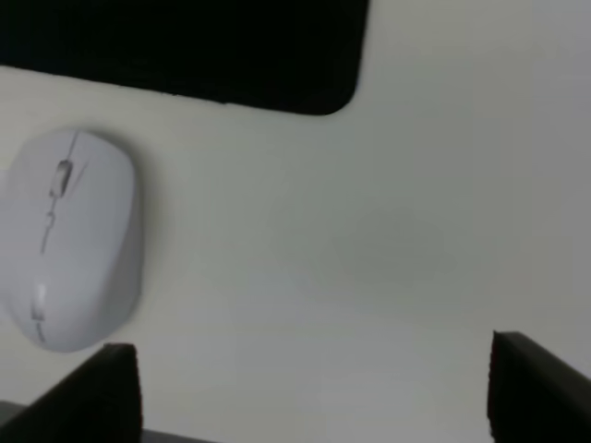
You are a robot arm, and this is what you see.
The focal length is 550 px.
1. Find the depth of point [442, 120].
around 25.2 cm
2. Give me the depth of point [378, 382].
around 26.9 cm
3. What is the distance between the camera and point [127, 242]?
around 25.7 cm
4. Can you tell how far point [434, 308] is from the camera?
around 26.3 cm
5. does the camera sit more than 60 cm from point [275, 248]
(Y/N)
N
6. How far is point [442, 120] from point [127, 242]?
around 15.4 cm
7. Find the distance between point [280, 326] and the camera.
around 27.2 cm
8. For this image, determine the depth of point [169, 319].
around 27.7 cm
